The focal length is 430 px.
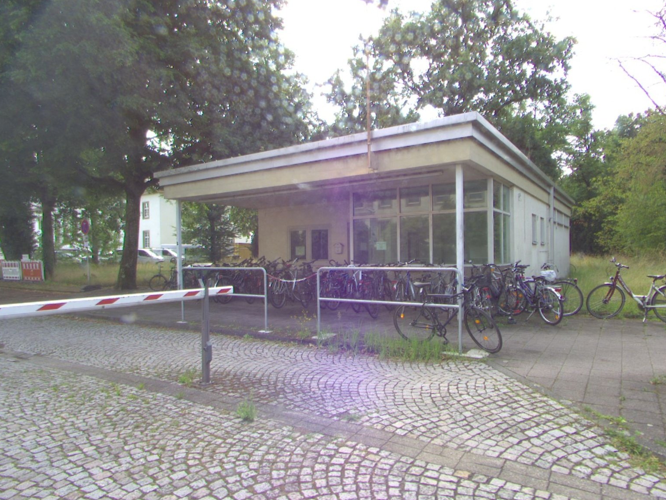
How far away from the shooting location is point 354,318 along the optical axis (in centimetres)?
891

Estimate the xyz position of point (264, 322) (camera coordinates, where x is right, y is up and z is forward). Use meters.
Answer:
(-1.42, -1.44, 8.91)

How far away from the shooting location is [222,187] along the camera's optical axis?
11920 millimetres

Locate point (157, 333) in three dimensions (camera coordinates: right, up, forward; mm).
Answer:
(-3536, -1625, 8671)

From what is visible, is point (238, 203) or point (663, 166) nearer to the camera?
point (238, 203)

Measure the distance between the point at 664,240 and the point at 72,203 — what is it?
108 feet

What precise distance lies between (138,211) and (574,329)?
627 inches

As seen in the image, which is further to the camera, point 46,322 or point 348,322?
point 46,322

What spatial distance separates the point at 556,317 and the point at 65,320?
11.4 m

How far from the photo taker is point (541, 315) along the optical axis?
26.0 feet

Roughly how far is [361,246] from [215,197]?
4.60 meters

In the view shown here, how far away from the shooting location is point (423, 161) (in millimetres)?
8532

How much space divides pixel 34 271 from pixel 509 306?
79.4 feet

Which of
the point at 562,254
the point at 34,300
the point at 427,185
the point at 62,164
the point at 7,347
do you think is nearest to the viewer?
the point at 7,347

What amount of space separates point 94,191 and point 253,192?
9602 mm

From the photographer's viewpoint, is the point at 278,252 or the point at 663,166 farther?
the point at 663,166

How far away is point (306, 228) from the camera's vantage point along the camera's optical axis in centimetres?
1536

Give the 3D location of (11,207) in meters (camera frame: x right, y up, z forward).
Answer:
(-19.17, 2.40, 25.96)

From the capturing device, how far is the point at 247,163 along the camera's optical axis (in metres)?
11.2

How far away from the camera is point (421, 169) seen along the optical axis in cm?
877

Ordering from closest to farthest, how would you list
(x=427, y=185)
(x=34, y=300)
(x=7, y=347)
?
(x=7, y=347) → (x=427, y=185) → (x=34, y=300)

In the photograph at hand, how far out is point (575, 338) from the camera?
669cm

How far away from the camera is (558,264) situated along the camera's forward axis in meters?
18.3
